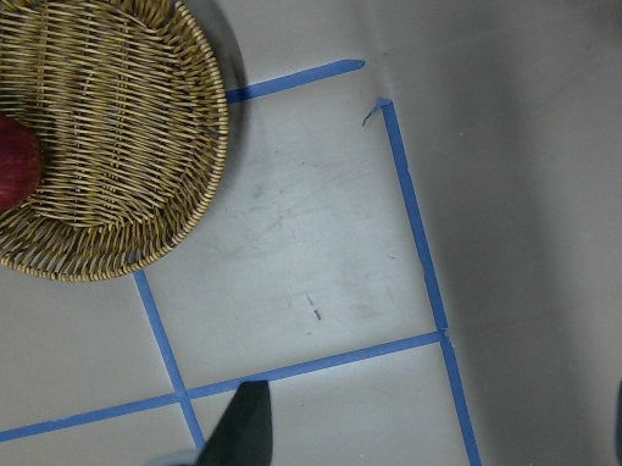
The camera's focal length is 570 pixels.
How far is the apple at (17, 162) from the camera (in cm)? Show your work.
Actual size ≈ 6.1 cm
Endpoints: (17, 121), (17, 205)
Size in the image = 205 − 121 = 84 px
Distance from the camera = focal length × actual size ÷ size in the image = 570 × 6.1 ÷ 84 = 41.4 cm
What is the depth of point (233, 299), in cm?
47.4
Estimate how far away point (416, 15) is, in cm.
42.2
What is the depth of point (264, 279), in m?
0.470
